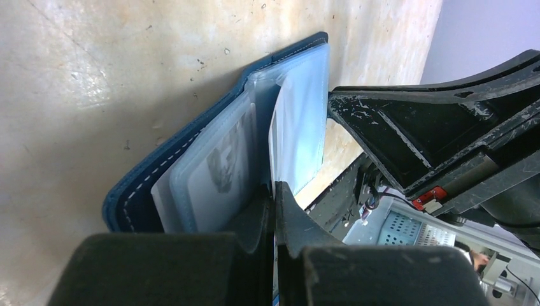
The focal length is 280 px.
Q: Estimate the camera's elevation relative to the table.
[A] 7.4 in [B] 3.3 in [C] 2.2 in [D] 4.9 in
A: [B] 3.3 in
